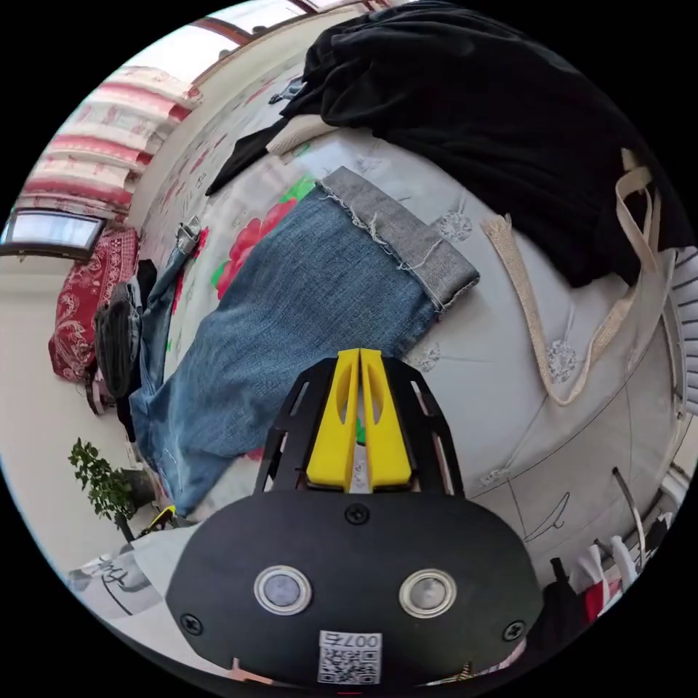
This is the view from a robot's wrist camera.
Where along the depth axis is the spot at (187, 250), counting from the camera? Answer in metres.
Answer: 0.484
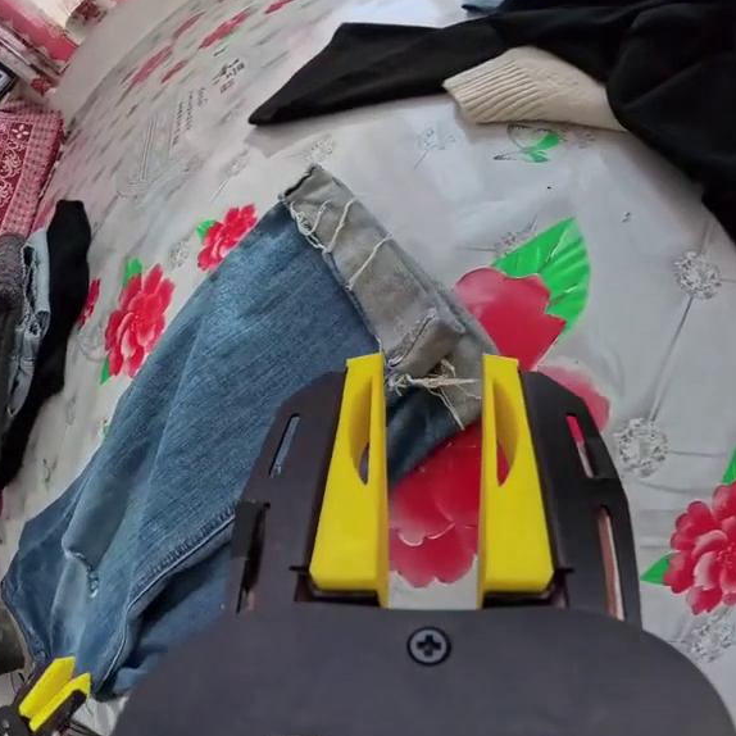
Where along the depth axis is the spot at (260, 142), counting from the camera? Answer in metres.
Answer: 0.498
